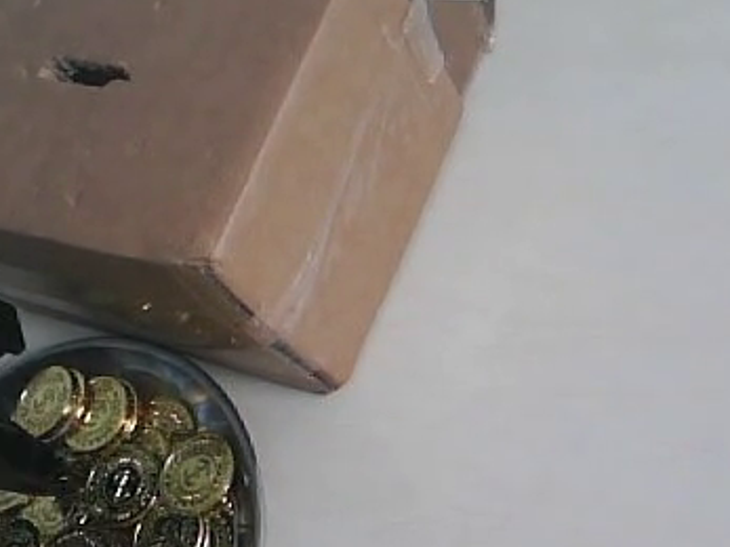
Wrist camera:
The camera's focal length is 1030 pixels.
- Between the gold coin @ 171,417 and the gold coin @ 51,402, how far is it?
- 0.058 m.
